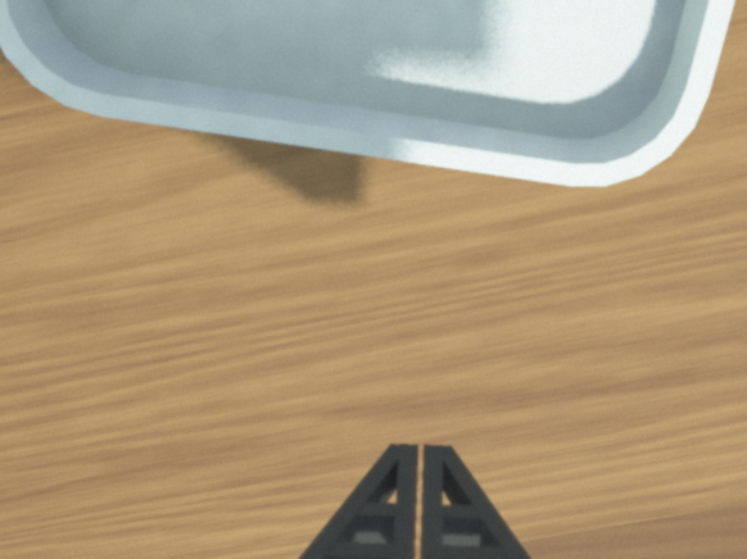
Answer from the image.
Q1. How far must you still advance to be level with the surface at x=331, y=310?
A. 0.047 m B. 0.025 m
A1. A

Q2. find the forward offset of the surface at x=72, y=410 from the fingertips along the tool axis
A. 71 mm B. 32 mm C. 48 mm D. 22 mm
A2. C

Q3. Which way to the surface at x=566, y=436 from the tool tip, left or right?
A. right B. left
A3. A

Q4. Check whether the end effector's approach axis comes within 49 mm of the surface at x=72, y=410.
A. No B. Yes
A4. A

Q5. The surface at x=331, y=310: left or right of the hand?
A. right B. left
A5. B

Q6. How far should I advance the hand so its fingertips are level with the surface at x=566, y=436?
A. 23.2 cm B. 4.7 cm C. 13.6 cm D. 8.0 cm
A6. B

